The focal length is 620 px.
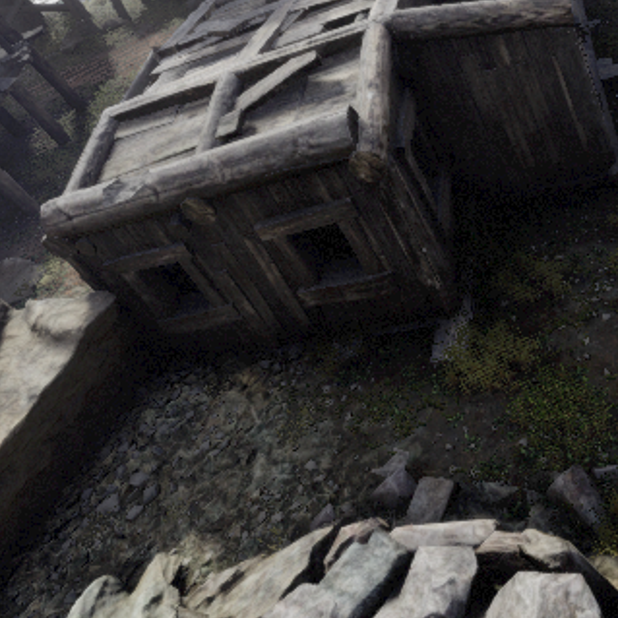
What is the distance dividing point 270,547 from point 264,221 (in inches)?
140

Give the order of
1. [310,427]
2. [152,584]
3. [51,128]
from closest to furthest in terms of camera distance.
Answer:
[152,584], [310,427], [51,128]

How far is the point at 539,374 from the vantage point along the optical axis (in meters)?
6.30

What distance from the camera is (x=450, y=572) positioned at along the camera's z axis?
505 cm

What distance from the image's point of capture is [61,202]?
8481 mm

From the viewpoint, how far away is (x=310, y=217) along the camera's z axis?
23.9 feet

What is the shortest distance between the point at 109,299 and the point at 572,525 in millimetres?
6350

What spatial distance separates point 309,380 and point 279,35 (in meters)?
5.24

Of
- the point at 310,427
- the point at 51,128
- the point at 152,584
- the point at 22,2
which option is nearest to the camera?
the point at 152,584

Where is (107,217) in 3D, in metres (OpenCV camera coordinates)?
(-2.40, -1.18, 8.16)

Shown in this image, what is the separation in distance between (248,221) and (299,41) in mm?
3128

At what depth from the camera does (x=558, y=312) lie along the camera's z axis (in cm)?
738

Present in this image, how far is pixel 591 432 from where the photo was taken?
6159 millimetres

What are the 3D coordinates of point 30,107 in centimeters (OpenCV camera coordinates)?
(-802, -607, 1955)

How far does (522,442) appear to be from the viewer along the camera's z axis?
6450mm

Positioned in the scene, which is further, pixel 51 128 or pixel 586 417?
pixel 51 128

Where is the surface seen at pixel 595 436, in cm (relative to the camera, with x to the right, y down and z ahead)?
(294, 131, 611)

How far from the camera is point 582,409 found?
250 inches

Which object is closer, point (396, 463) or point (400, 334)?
point (396, 463)

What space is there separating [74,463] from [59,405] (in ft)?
3.45

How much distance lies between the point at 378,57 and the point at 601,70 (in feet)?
17.8

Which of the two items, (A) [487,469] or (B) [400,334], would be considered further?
(B) [400,334]

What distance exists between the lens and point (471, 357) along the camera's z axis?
7378 millimetres
